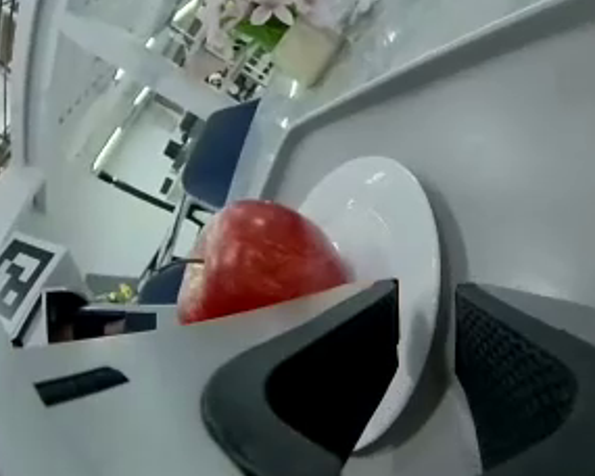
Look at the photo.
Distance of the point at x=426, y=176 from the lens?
Looks like 0.150 m.
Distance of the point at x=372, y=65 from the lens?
Looks like 0.289 m.
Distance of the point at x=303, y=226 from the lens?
Looks like 0.155 m.
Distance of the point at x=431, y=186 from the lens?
Looks like 0.145 m.
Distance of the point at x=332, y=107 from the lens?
Looks like 0.249 m.
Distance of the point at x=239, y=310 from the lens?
Looks like 0.161 m.
